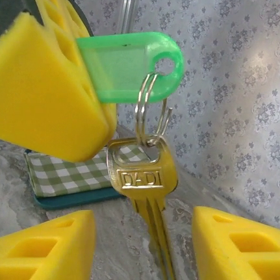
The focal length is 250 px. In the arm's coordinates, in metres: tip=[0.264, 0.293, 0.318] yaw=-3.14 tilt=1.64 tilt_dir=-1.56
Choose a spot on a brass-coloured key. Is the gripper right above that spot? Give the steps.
Brass-coloured key: pixel (143, 179)
Where the gripper would land: (143, 220)
Error right in the picture ≈ -0.004 m
Error up in the picture ≈ 0.000 m
Picture right, in the arm's axes = (cos(yaw), sin(yaw)) = (cos(-3.14), sin(-3.14)) = (-1.000, -0.002)
Picture up, in the arm's axes = (-sin(yaw), cos(yaw)) = (0.002, -1.000)
Move = error right × picture right + error up × picture up = -0.004 × (-1.000, -0.002) + 0.000 × (0.002, -1.000) = (0.004, 0.000) m
New position = tip + move = (0.264, 0.293) + (0.004, 0.000) = (0.268, 0.293) m
Distance to move = √(0.004² + 0.000²) = 0.004 m
Lined up (within 0.02 m)? 0.004 < 0.02, so yes
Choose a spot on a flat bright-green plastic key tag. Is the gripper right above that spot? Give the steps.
Flat bright-green plastic key tag: pixel (127, 65)
Where the gripper would land: (143, 220)
Error right in the picture ≈ -0.016 m
Error up in the picture ≈ 0.005 m
Picture right, in the arm's axes = (cos(yaw), sin(yaw)) = (cos(-3.14), sin(-3.14)) = (-1.000, -0.002)
Picture up, in the arm's axes = (-sin(yaw), cos(yaw)) = (0.002, -1.000)
Move = error right × picture right + error up × picture up = -0.016 × (-1.000, -0.002) + 0.005 × (0.002, -1.000) = (0.016, -0.005) m
New position = tip + move = (0.264, 0.293) + (0.016, -0.005) = (0.280, 0.288) m
Distance to move = √(0.016² + (-0.005)²) = 0.017 m
Lined up (within 0.02 m)? 0.017 < 0.02, so yes
